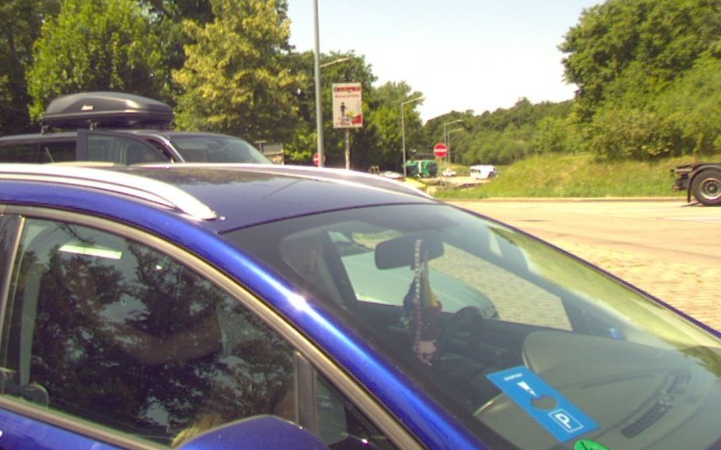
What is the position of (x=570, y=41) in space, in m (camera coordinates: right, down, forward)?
(12.17, -10.80, 52.47)

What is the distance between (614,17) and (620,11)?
3.09 ft

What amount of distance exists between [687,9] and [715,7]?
1.55 metres

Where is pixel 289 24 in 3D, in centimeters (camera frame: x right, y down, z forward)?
(-207, -570, 2398)

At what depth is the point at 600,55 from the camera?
5003cm

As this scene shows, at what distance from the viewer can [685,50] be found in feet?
157

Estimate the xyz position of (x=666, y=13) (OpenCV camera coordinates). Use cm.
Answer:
(1670, -1163, 5009)

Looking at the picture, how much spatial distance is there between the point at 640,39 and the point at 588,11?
4.37 m

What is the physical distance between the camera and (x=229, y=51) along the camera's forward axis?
23.3m

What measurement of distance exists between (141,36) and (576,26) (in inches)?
1121

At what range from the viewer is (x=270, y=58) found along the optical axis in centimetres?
2408

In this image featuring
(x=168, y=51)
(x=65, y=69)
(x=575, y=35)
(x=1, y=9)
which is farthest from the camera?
(x=168, y=51)

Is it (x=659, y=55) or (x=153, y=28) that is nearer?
(x=659, y=55)

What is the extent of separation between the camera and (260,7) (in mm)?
23981

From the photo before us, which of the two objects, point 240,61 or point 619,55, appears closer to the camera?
point 240,61

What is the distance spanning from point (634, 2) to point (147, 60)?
31.3 metres

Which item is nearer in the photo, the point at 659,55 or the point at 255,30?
the point at 255,30

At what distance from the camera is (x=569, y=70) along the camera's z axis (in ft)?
173

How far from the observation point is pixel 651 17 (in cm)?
4836

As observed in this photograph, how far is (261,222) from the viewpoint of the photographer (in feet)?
8.31

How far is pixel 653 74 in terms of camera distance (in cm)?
4822

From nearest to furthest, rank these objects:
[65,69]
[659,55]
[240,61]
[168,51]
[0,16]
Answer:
[240,61] → [65,69] → [0,16] → [659,55] → [168,51]

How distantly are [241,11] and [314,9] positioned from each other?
11.1 ft
